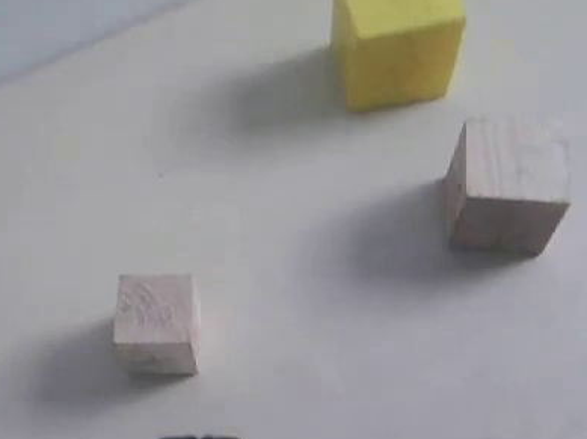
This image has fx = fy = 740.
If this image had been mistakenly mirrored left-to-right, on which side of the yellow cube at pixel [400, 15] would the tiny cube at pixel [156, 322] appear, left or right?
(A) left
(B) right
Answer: (B) right
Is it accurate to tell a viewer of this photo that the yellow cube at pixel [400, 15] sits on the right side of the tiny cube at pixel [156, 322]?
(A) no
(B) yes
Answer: (B) yes
